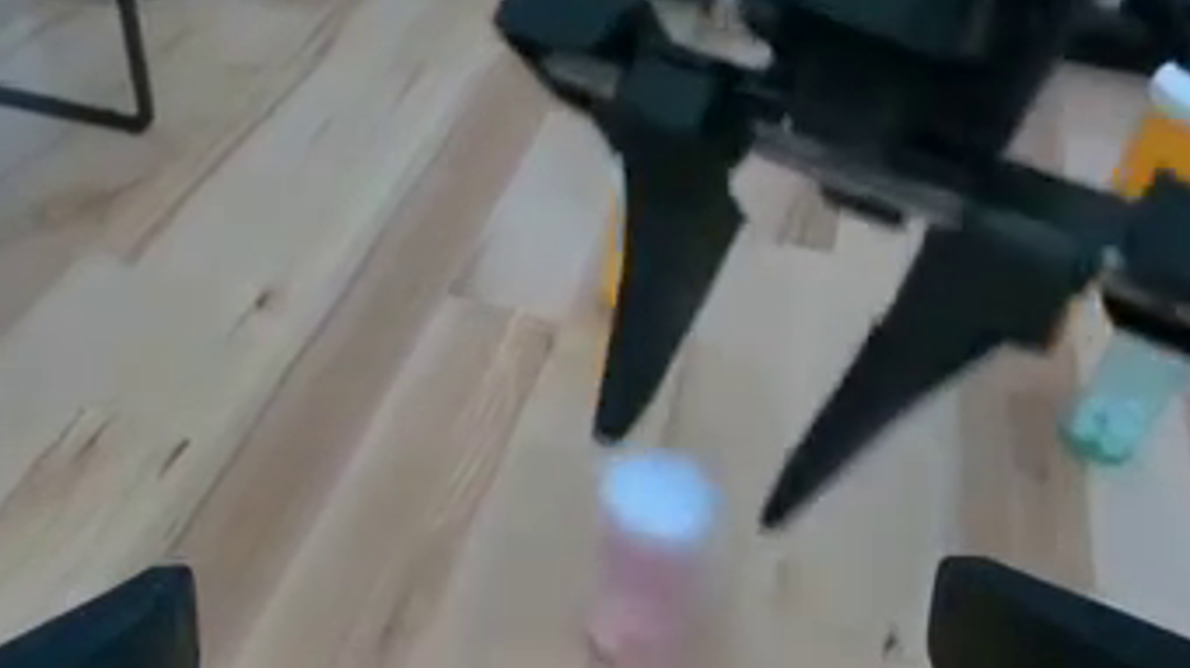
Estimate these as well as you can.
In this image, the depth of the pink bottle is roughly 27 cm.
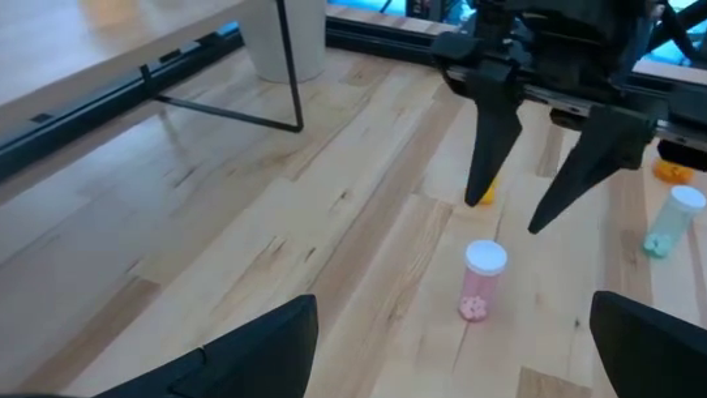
In this image, the depth of the pink bottle is roughly 28 cm.
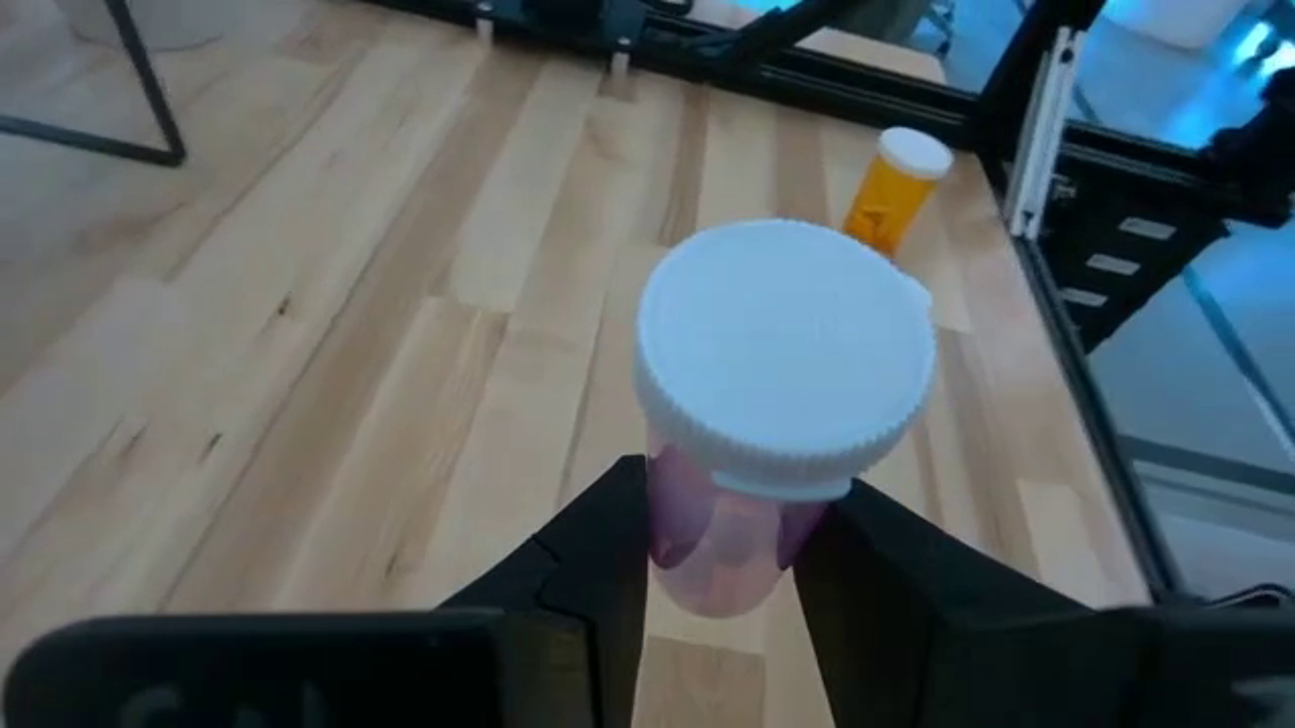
In this image, the depth of the white cap near (784, 352) is roughly 6 cm.
